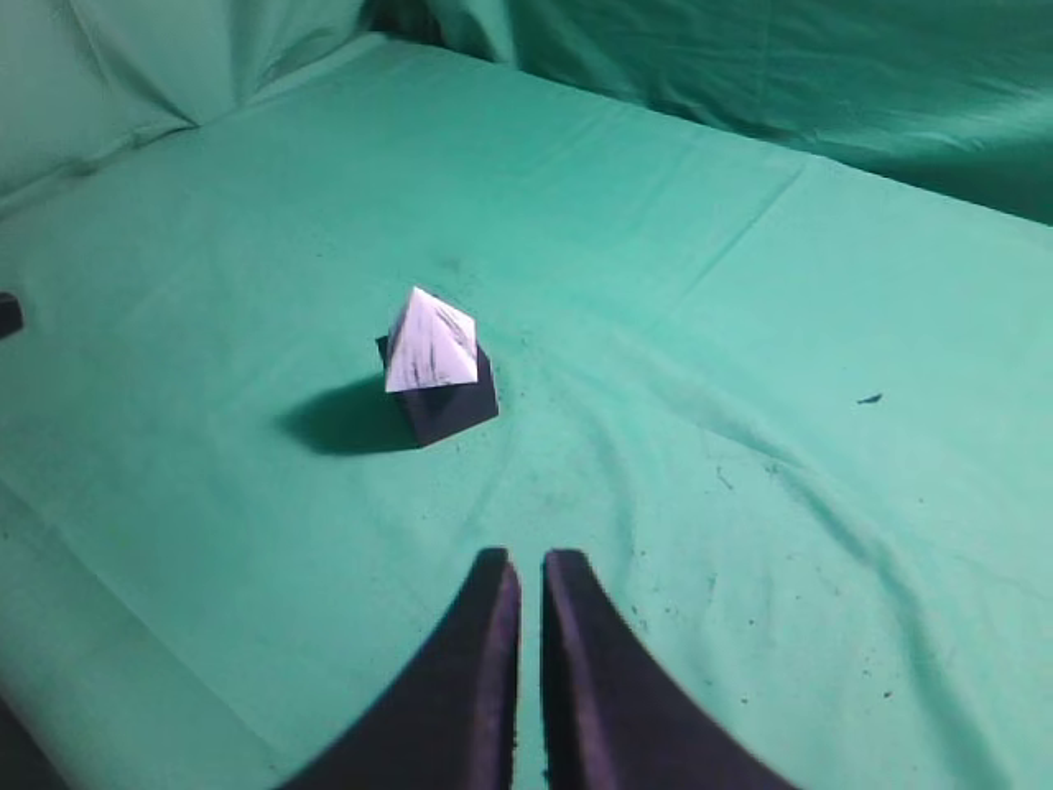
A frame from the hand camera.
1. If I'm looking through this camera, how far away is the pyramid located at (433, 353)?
About 52.0 cm from the camera.
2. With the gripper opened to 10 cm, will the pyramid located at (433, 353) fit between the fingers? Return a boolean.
True
